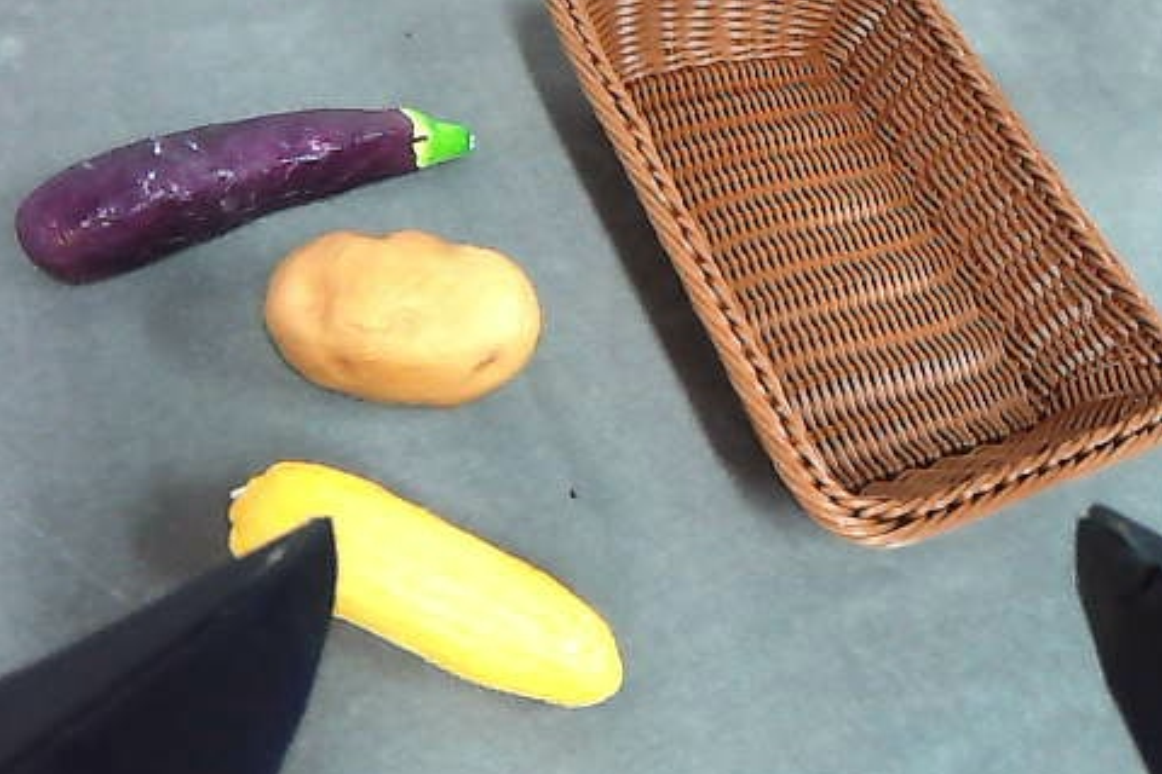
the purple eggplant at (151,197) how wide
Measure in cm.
Around 3.5 cm across.
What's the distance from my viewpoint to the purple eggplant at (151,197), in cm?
Maybe 38.9 cm.
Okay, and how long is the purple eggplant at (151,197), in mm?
Maybe 152 mm.
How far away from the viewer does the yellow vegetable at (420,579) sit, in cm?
34.0 cm.
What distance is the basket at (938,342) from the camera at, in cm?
Close to 49.7 cm.
